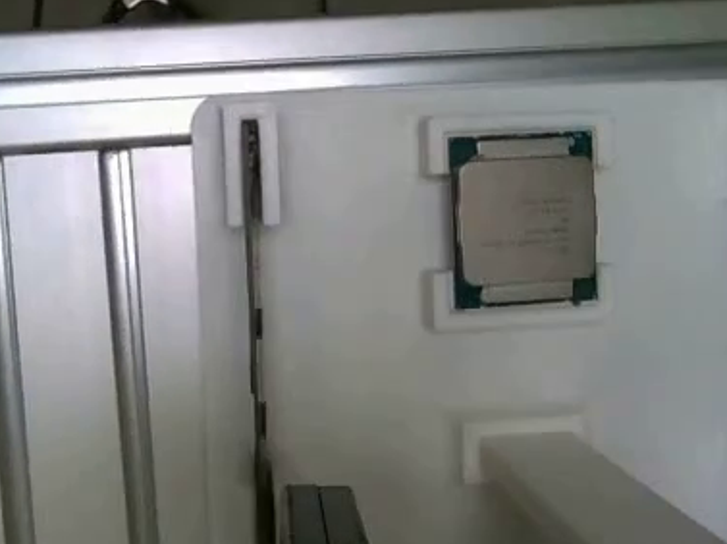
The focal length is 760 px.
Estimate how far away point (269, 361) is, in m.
0.238
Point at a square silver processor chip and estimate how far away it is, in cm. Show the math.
Location: (523, 207)
Edges: (526, 157), (526, 301)
Span in pixels = 301 − 157 = 144 px
Physical span ≈ 4.4 cm
Distance = focal length × physical span ÷ span in pixels = 760 × 4.4 ÷ 144 = 23.2 cm
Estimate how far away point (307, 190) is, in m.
0.236
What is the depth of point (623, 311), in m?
0.244
